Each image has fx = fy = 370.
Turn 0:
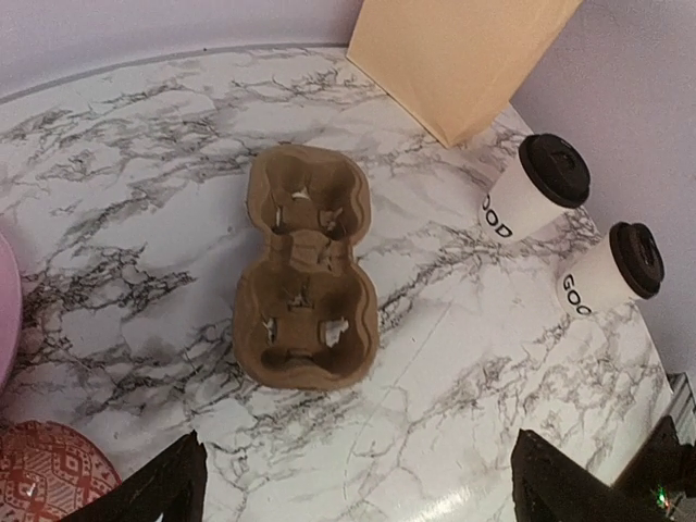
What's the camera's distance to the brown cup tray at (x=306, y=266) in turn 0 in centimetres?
27.5
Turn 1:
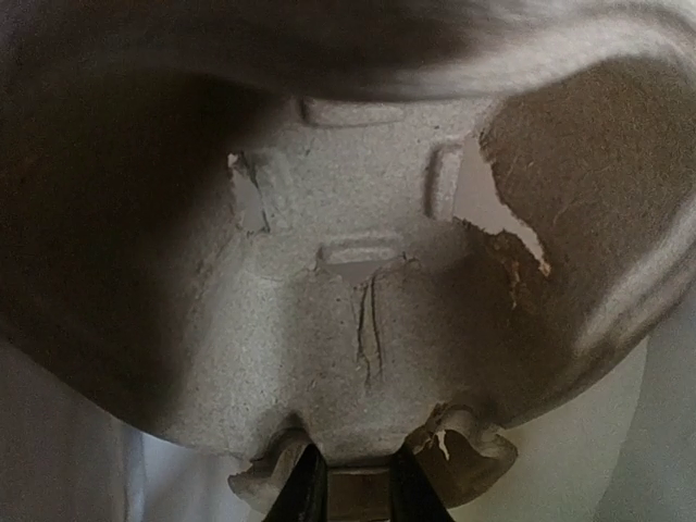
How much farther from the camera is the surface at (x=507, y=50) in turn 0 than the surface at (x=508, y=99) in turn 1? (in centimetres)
23.8
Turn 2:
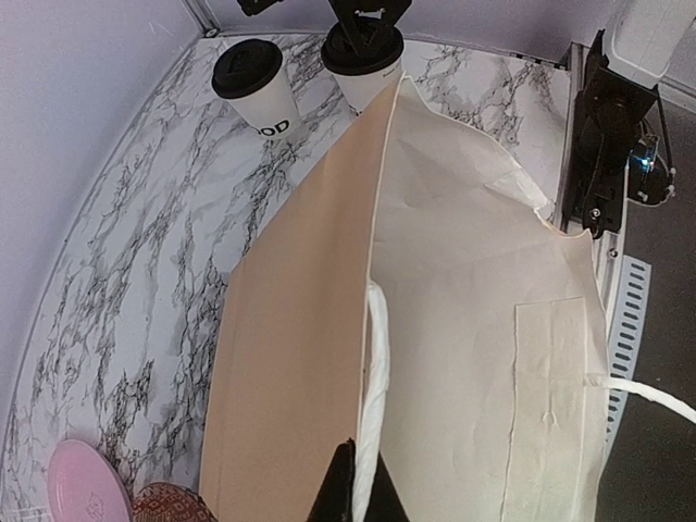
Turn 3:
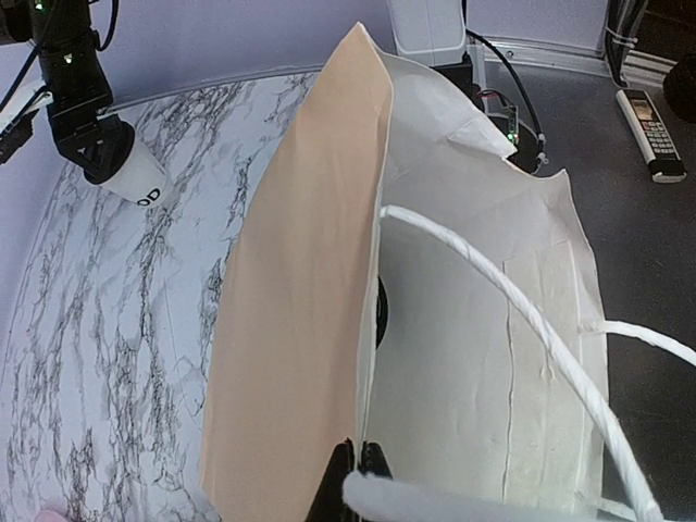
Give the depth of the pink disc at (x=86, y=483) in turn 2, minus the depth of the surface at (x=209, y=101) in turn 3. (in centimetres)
-15.9
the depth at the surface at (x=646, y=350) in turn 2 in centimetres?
28.6
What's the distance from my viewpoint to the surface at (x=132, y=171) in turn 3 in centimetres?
38.8
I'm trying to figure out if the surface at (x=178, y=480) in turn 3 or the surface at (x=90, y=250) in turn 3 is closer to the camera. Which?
surface at (x=178, y=480) in turn 3
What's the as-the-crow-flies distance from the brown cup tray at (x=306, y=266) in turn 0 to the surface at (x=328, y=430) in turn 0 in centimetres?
12.8
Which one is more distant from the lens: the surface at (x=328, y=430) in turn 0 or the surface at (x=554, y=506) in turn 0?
surface at (x=328, y=430) in turn 0
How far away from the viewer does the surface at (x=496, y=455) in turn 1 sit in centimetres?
8.9
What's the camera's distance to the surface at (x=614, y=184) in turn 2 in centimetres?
33.7
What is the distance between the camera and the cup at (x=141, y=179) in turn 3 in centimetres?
41.1
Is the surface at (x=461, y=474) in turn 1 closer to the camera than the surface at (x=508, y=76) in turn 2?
Yes
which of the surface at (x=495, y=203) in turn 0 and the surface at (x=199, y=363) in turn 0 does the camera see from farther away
surface at (x=495, y=203) in turn 0
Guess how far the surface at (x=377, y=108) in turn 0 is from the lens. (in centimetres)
44.6
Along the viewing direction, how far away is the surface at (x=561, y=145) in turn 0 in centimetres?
32.0
